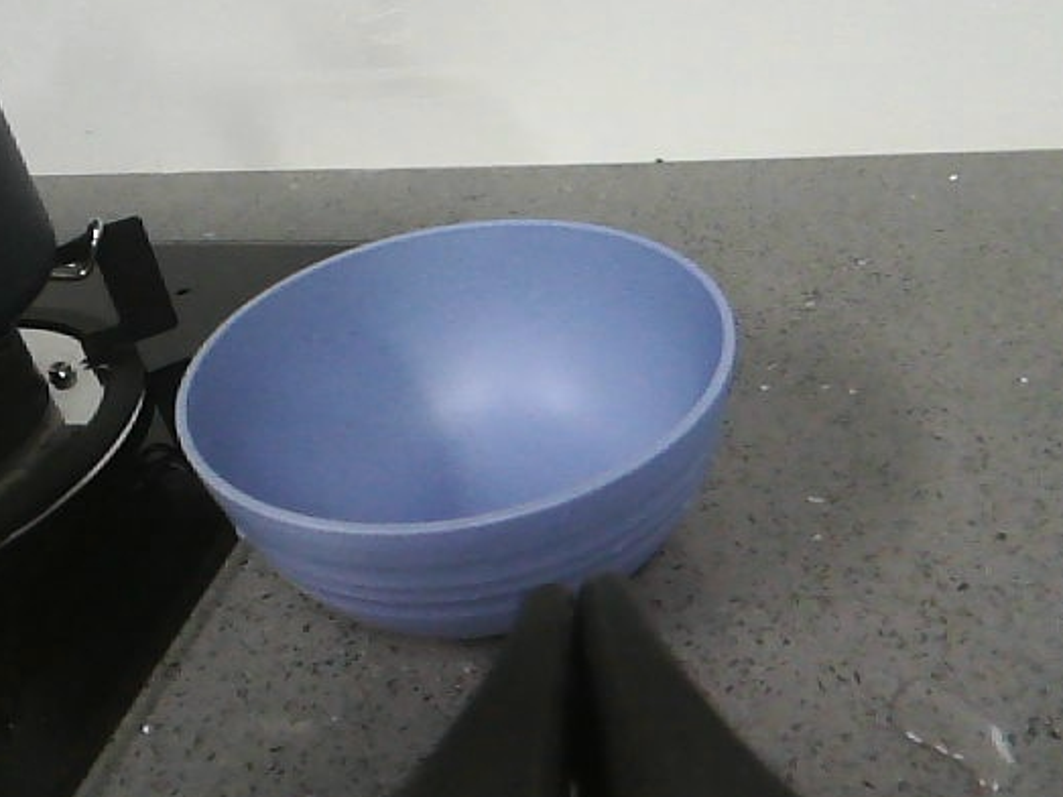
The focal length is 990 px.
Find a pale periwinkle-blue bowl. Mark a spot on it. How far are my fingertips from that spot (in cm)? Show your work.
Where the fingertips would meet: pixel (586, 653), depth ≈ 11.7 cm
Pale periwinkle-blue bowl: pixel (458, 419), depth ≈ 32.8 cm
Ahead = object depth - fingertip depth = 32.8 - 11.7 = 21.1 cm
Right of the fingertips ≈ -4.1 cm
Down from the fingertips ≈ -2.0 cm
Total distance = √(ahead² + right² + down²) = √(21.1² + (-4.1)² + (-2.0)²) = 21.6 cm
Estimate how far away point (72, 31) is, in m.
0.570
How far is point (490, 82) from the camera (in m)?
0.545
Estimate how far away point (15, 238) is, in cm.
31.9
